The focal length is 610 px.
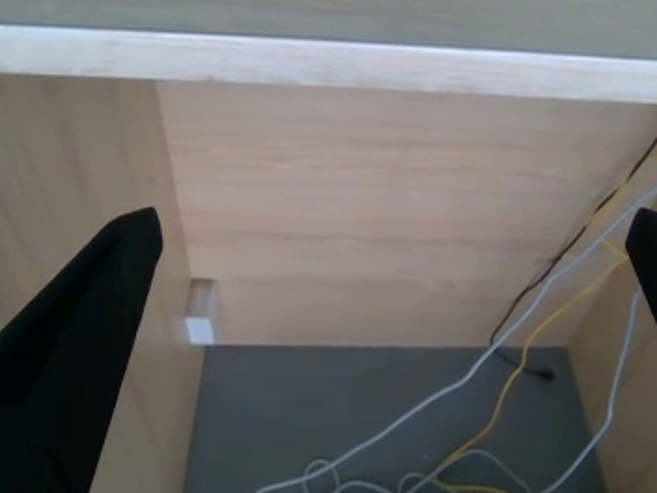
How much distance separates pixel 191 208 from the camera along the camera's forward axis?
96.0cm

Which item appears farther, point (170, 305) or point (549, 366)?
point (549, 366)

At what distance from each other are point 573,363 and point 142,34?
1.189 meters

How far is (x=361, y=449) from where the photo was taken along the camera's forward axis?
1113 millimetres

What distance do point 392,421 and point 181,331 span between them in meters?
0.422

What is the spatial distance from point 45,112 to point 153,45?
0.339m

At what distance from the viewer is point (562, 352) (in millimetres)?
1238

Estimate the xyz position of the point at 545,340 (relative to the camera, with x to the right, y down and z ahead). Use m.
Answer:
(0.433, 0.189, 1.219)

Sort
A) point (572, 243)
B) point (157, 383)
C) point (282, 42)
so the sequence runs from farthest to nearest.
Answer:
point (572, 243)
point (157, 383)
point (282, 42)

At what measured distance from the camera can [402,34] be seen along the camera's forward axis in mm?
193

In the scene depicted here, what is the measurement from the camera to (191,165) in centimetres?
89.8

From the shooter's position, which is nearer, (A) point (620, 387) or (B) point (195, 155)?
(B) point (195, 155)

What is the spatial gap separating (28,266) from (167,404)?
546 millimetres

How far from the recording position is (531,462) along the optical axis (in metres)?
1.105

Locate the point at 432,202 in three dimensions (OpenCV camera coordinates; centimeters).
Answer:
(16.1, -6.6, 95.8)

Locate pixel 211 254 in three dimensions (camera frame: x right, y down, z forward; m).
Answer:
(-0.191, 0.015, 1.037)

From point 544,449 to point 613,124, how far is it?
1.979 feet

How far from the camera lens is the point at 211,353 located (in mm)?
1219

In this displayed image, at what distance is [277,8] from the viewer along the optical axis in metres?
0.201

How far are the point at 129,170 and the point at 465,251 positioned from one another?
22.59 inches

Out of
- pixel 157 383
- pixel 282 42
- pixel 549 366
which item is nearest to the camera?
pixel 282 42

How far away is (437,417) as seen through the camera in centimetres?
115.0

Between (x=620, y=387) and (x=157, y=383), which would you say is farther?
(x=620, y=387)
